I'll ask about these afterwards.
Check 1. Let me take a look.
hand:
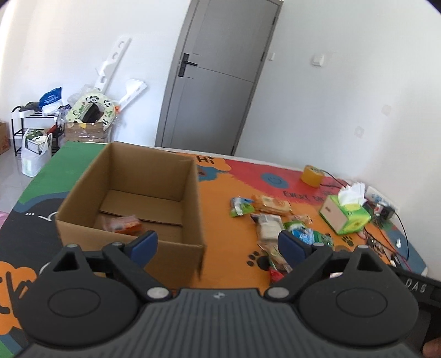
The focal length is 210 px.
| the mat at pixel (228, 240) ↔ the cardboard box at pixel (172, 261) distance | 17.1 centimetres |
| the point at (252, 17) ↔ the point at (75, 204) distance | 212.4 centimetres |
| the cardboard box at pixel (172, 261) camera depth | 19.1 centimetres |
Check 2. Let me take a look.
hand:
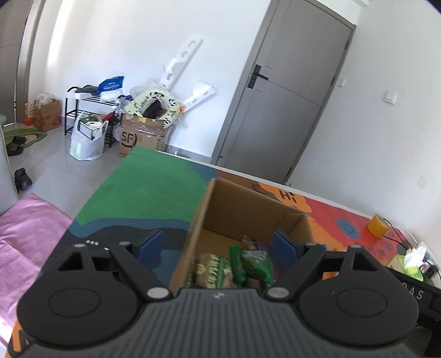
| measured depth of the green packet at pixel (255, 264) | 22.1 centimetres |
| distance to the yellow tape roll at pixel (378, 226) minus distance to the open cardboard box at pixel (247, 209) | 22.2 centimetres |
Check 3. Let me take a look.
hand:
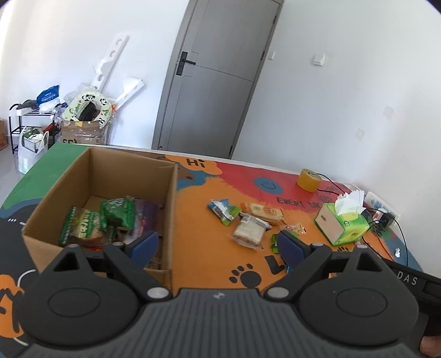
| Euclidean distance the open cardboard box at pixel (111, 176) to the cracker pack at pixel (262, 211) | 29.8 centimetres |
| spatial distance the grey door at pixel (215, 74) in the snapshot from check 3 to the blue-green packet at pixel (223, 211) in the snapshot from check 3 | 169.0 centimetres |
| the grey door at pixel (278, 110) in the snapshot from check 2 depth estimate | 175.7 centimetres |
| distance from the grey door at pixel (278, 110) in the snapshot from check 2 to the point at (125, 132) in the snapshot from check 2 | 136.0 centimetres |
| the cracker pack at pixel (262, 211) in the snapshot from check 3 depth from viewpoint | 41.3 centimetres |
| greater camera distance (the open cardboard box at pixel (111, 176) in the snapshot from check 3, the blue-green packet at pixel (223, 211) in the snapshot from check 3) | the blue-green packet |
